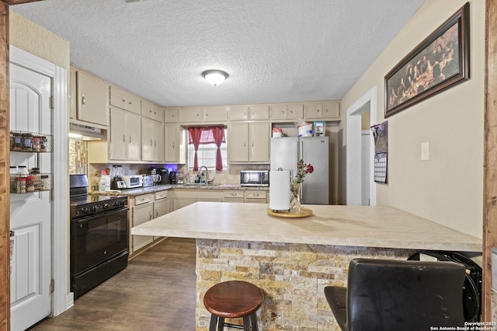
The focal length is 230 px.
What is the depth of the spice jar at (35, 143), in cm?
179.9
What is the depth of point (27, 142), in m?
1.746
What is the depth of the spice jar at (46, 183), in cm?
187.7
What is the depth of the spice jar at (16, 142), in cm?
169.6
